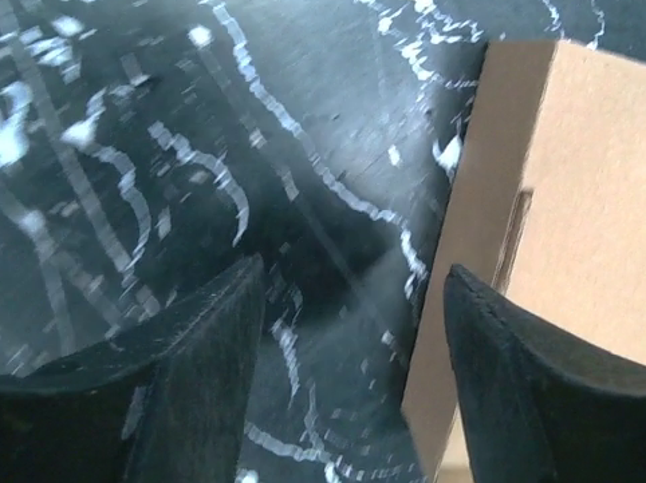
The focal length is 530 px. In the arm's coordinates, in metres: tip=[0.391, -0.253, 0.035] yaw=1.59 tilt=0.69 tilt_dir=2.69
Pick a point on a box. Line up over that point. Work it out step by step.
Box: at (622, 204)
Going straight down, the gripper lands at: (332, 253)
Gap right in the picture ≈ 0.080 m
Gap up in the picture ≈ 0.017 m
Picture right, in the arm's axes = (cos(yaw), sin(yaw)) = (cos(1.59), sin(1.59)) = (-0.019, 1.000)
Picture up, in the arm's axes = (-sin(yaw), cos(yaw)) = (-1.000, -0.019)
Move = gap right × picture right + gap up × picture up = 0.080 × (-0.019, 1.000) + 0.017 × (-1.000, -0.019) = (-0.019, 0.080) m
New position = tip + move = (0.391, -0.253) + (-0.019, 0.080) = (0.372, -0.173) m
Distance to move = √((-0.019)² + 0.080²) = 0.082 m
Already lined up (within 0.02 m)? 0.082 ≥ 0.02, so no
